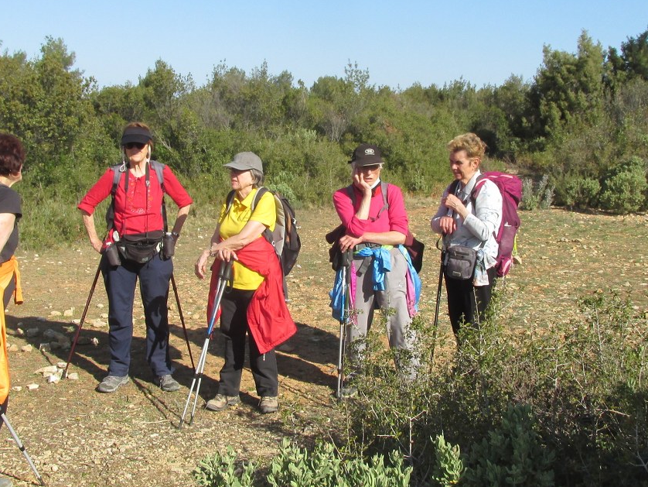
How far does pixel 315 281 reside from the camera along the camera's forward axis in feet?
30.1

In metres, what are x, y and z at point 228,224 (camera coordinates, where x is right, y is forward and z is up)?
(-0.65, 5.03, 0.13)

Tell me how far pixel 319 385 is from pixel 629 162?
13627 mm

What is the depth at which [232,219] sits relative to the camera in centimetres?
502

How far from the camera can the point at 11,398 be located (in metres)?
5.30

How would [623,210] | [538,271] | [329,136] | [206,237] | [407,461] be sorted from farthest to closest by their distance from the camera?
[329,136] > [623,210] > [206,237] > [538,271] > [407,461]

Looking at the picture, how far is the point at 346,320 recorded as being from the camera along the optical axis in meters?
4.97

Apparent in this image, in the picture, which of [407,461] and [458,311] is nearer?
[407,461]

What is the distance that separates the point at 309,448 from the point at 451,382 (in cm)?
94

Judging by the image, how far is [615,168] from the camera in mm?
16879

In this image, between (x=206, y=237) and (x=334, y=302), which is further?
(x=206, y=237)

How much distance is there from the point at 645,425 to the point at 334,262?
2648 mm

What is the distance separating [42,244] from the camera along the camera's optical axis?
35.4 feet

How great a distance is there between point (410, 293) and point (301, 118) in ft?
69.2

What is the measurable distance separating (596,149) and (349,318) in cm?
1565

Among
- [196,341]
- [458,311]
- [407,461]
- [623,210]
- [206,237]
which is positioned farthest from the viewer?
[623,210]

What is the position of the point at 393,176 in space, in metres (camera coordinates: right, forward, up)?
(1.82, 19.49, 1.75)

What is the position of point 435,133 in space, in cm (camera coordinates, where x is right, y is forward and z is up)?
(352, 2368, 346)

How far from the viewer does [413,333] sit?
4.85 metres

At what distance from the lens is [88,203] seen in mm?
5455

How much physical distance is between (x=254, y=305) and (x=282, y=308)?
0.20 meters

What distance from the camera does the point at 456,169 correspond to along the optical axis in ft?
16.6

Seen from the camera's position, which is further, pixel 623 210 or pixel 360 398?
pixel 623 210
